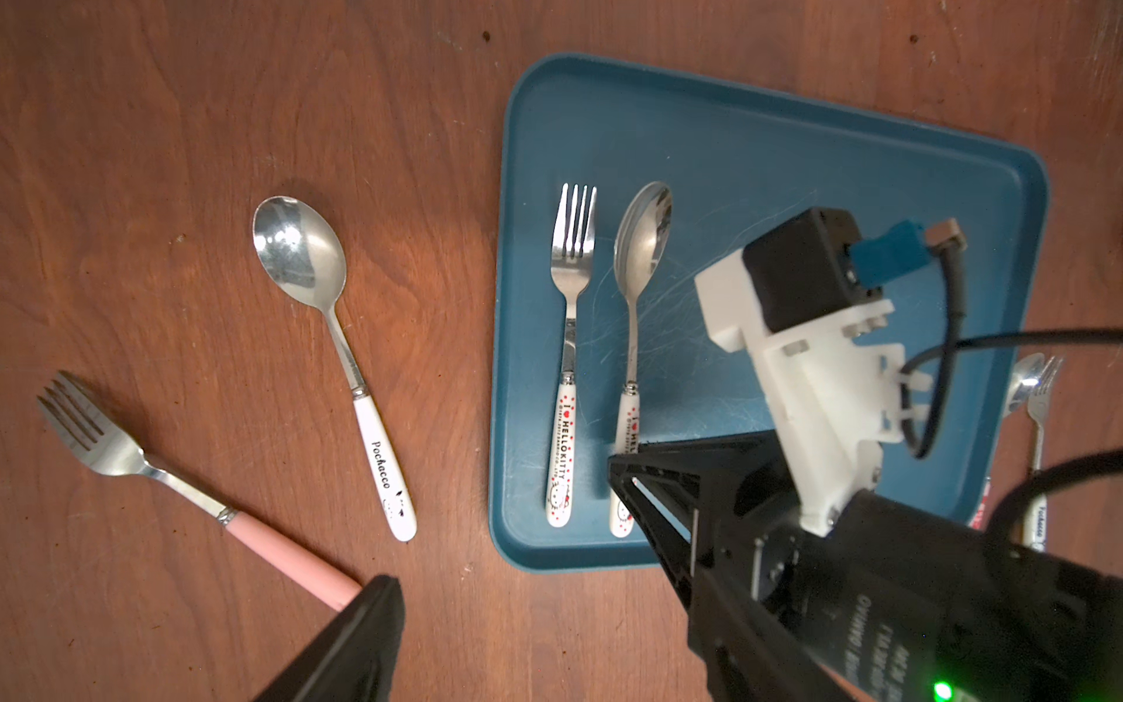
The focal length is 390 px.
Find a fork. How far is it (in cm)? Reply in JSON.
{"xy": [575, 232], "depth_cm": 21.4}
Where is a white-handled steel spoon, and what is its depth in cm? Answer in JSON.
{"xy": [298, 247], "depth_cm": 17.7}
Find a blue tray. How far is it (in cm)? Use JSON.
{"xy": [754, 154], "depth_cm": 23.4}
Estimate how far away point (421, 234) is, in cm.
20.4
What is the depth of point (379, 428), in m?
0.207
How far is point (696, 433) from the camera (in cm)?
25.4
